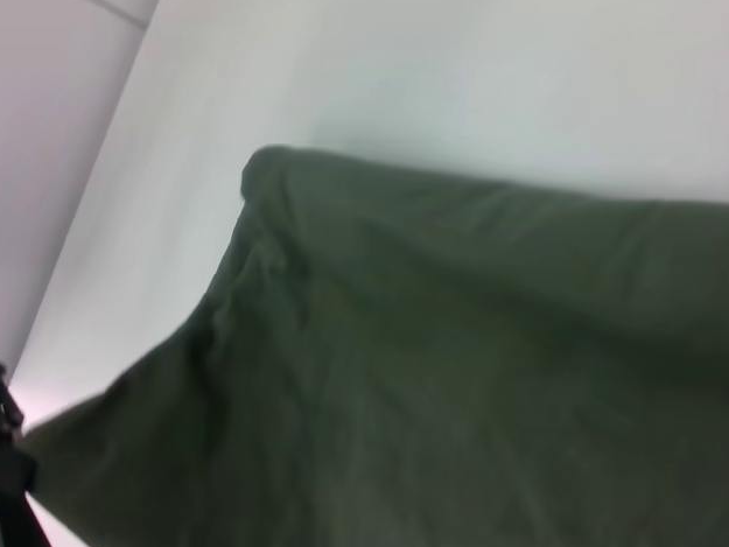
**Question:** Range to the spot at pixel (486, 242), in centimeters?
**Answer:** 30.1 cm.

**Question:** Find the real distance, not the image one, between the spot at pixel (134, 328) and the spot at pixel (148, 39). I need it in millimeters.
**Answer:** 310 mm.

